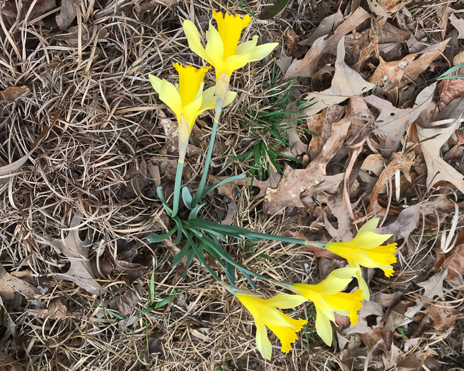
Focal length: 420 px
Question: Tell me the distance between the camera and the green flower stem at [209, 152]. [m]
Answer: The estimated depth of the green flower stem at [209, 152] from the camera is 0.320 m.

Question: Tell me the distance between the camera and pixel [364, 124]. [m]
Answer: The estimated depth of pixel [364, 124] from the camera is 0.409 m.

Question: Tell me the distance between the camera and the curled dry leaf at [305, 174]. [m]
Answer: The estimated depth of the curled dry leaf at [305, 174] from the camera is 0.403 m.

